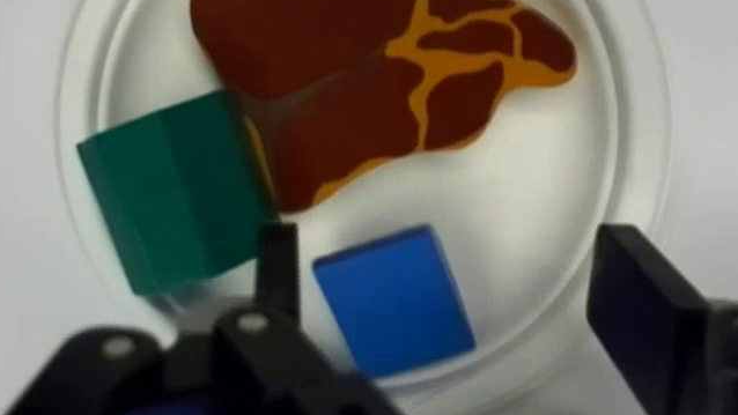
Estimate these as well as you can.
Operator: How far is point [375, 361] from where the picture was taken? Answer in millimetres.
Robot: 173 mm.
Operator: I want to know how far the round white paper plate at pixel [642, 96] is from point [69, 150]. Answer in millimetres.
Robot: 143 mm.
Operator: I'd like the distance from the camera to point [336, 217]. Answer in millimetres.
Robot: 221 mm.
